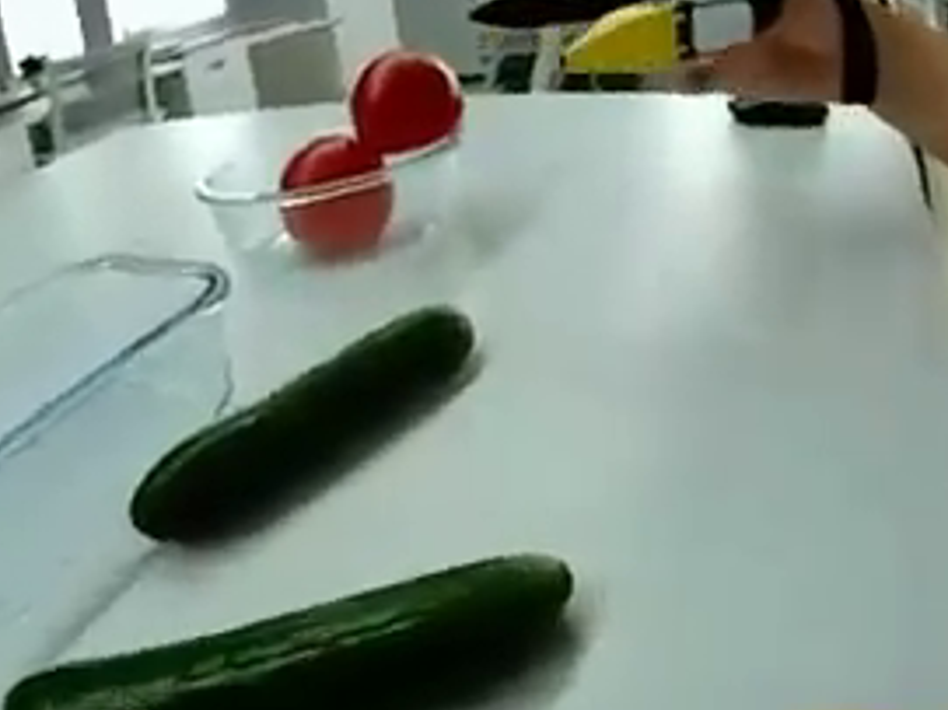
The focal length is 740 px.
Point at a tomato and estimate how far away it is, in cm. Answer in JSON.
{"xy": [404, 99], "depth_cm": 40.4}
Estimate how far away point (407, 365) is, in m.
0.292
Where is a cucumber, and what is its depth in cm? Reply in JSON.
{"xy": [232, 473], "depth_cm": 24.3}
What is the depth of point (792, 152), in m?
0.534
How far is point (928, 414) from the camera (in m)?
0.247
